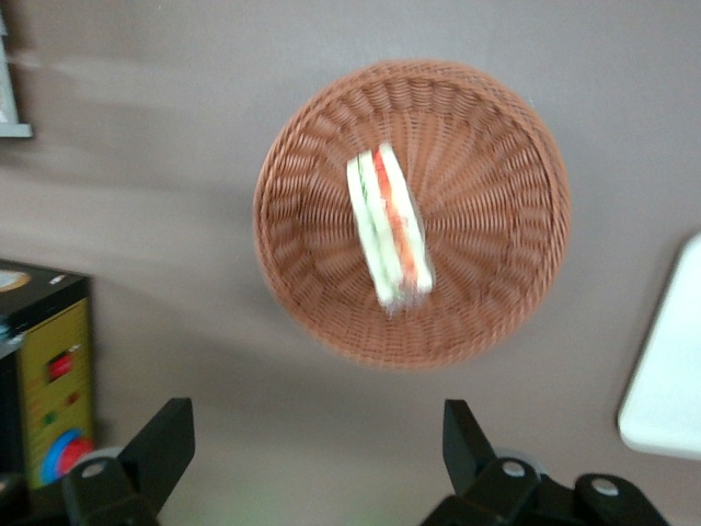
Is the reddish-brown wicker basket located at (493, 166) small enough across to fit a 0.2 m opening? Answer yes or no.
no
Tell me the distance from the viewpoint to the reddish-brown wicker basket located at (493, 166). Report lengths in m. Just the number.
0.415
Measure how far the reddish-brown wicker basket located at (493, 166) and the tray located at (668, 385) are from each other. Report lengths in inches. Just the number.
13.2
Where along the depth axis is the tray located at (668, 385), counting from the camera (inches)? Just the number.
19.2
